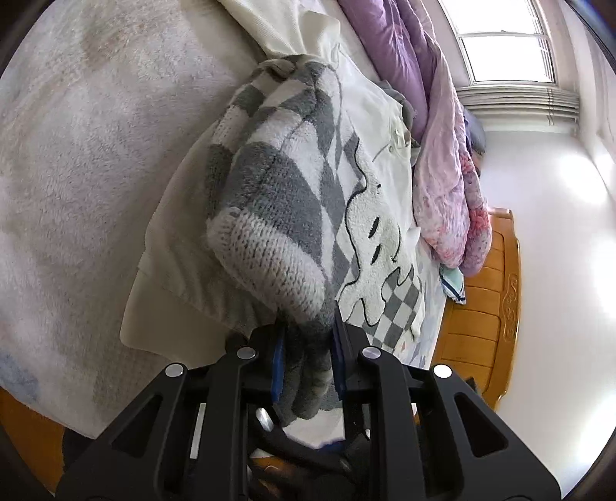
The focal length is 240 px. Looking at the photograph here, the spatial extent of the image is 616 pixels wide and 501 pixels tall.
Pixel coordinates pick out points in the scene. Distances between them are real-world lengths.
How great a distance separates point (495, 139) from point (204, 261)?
366.6 centimetres

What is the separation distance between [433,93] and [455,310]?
1.36 m

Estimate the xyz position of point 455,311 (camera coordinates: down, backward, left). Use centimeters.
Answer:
(39.6, -138.0, -101.1)

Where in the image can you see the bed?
[77, 192]

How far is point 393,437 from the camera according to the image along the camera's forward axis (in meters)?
0.04

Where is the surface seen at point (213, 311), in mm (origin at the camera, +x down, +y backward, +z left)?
(53, -200, 86)

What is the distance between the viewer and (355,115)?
1.116 ft

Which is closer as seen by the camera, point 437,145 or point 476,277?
point 437,145

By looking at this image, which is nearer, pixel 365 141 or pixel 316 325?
pixel 316 325

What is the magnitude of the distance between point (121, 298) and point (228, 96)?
207mm

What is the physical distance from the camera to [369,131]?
374 millimetres

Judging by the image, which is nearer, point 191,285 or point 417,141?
point 191,285

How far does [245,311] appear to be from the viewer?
0.723 feet

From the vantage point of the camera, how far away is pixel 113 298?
0.13 meters

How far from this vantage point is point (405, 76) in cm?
49.0

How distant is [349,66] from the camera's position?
33.8cm

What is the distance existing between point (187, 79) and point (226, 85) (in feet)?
0.14

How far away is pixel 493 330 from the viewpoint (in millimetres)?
1187
